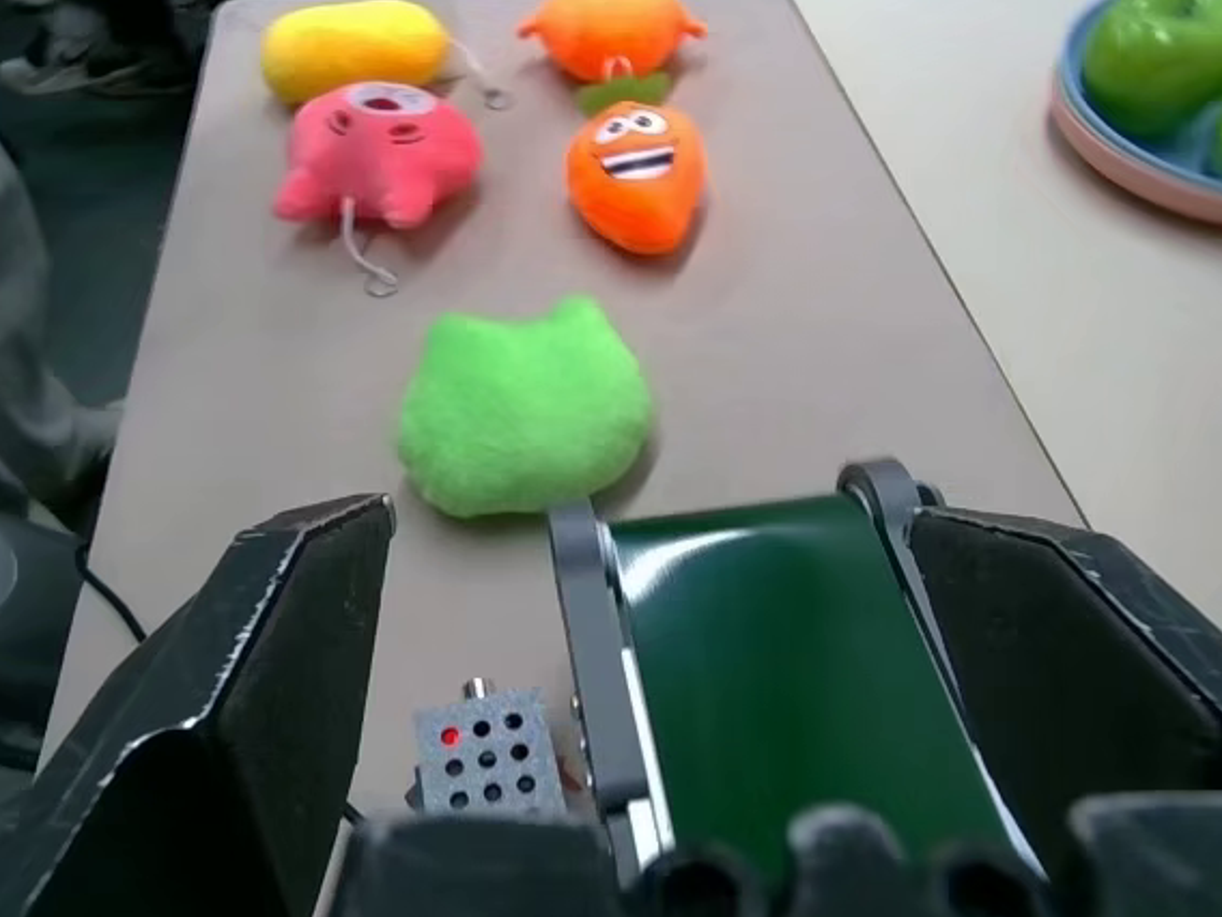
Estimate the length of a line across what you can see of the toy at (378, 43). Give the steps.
True span: about 10.7 cm
Endpoints: (260, 64), (447, 31)
Apparent span = sqrt((447 - 260)^2 + (64 - 31)^2) = 190 px
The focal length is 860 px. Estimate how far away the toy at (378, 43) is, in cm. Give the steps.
Depth = focal length * true span / apparent span = 860 * 10.7 / 190 = 48.4 cm
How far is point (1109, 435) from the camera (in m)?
0.355
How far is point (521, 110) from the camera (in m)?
0.492
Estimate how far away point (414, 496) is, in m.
0.334
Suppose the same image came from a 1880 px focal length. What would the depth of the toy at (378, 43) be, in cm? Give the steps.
Depth = focal length * true span / apparent span = 1880 * 10.7 / 190 = 105.9 cm
